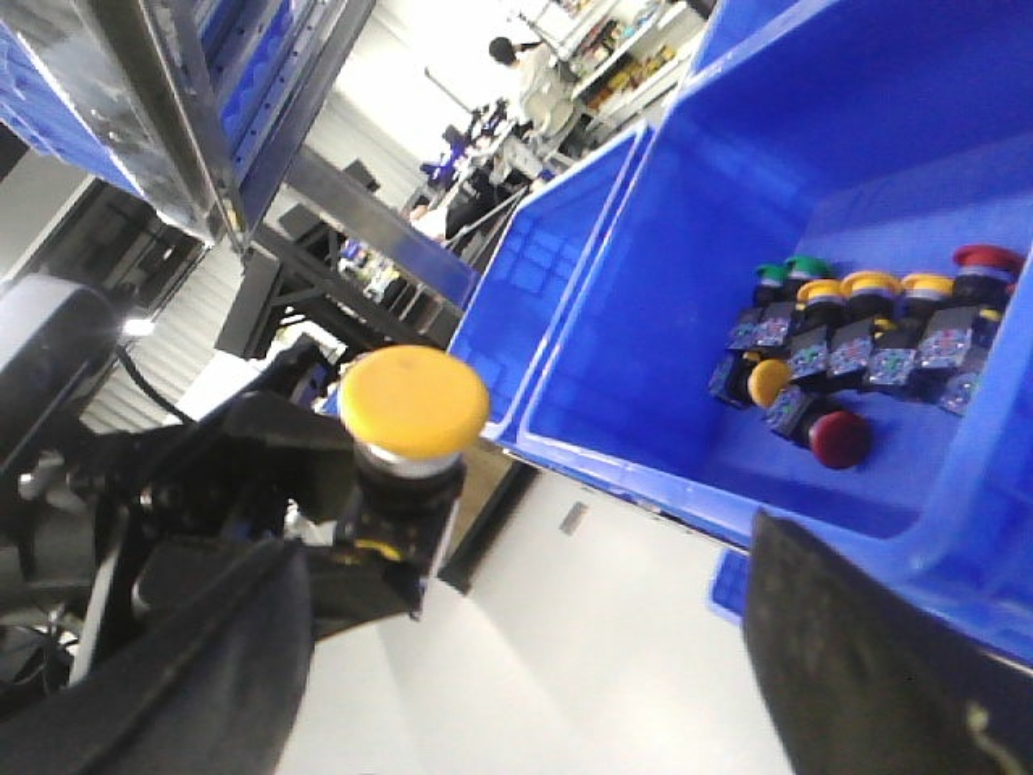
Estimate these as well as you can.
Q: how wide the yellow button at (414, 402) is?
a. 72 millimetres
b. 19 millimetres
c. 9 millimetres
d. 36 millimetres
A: d
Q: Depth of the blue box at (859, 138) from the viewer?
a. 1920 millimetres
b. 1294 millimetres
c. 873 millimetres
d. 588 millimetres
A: d
